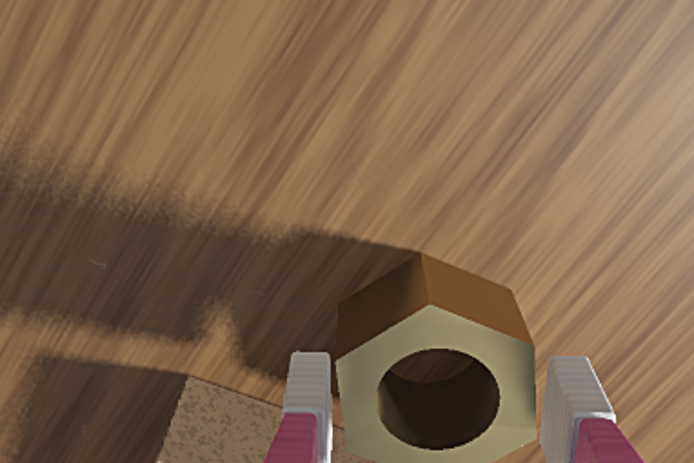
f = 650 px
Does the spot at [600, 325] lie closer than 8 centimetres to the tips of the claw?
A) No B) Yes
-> B
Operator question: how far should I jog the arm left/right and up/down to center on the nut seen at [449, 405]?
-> right by 0.5 centimetres, down by 1.5 centimetres
